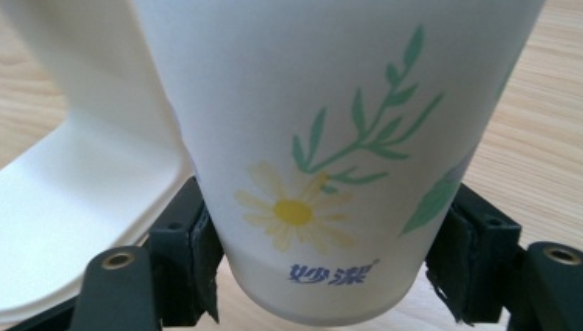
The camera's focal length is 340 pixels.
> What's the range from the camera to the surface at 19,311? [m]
Roughly 0.147 m.
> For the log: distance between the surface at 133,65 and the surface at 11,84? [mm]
My estimate is 214 mm.
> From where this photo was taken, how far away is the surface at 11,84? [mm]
Roughly 272 mm from the viewpoint.
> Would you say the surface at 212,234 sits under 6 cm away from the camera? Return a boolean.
False
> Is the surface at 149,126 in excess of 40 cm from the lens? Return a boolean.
False
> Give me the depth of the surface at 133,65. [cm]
Depth: 13.8 cm.
